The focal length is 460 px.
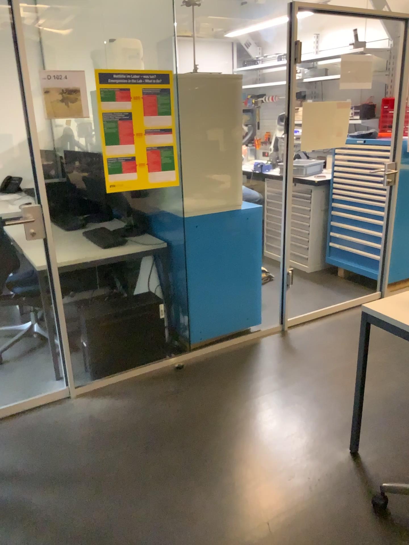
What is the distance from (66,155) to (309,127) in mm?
1597

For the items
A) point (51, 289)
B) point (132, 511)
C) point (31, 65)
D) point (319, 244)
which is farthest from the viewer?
point (319, 244)

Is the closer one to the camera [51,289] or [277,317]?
[51,289]

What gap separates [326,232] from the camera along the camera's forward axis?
4.33 m

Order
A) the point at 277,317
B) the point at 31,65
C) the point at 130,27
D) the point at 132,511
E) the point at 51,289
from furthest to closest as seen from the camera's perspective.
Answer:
the point at 277,317 → the point at 51,289 → the point at 130,27 → the point at 31,65 → the point at 132,511

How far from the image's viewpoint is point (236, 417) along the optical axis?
235 cm

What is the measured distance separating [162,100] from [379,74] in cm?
263

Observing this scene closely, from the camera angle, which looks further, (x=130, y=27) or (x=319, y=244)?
(x=319, y=244)

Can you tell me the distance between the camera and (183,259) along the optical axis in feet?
9.36

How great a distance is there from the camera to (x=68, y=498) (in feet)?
6.20

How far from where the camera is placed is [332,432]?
222 centimetres

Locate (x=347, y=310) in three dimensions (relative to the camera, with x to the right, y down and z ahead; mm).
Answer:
(1106, 341, 3514)

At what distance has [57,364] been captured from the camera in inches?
110

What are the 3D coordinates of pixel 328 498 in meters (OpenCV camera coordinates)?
(0.50, 0.94, 1.84)

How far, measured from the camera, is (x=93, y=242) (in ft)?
9.78

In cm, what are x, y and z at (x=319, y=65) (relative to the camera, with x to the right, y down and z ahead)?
(111, -192, 437)

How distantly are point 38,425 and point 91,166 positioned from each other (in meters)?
1.36

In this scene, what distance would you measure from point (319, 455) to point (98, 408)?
1.17 m

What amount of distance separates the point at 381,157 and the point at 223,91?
1.69m

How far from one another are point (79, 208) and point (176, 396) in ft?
5.57

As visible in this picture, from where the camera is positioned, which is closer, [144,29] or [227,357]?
[144,29]

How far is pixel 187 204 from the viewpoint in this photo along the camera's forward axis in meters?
2.73

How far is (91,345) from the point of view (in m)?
2.68
